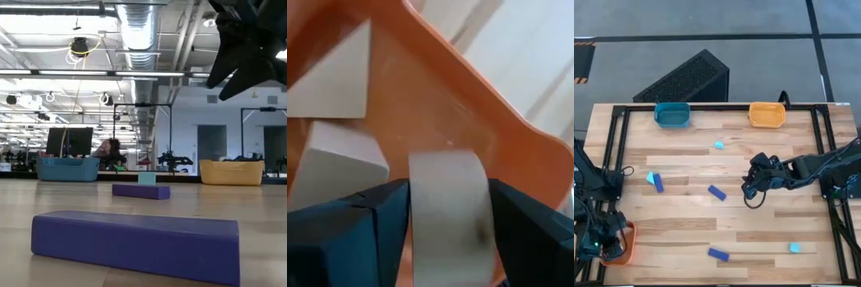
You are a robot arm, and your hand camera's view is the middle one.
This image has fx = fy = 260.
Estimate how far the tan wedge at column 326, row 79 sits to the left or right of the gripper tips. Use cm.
left 6 centimeters
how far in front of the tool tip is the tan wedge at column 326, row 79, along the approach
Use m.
0.04 meters
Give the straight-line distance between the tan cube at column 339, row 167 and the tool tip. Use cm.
5 centimeters
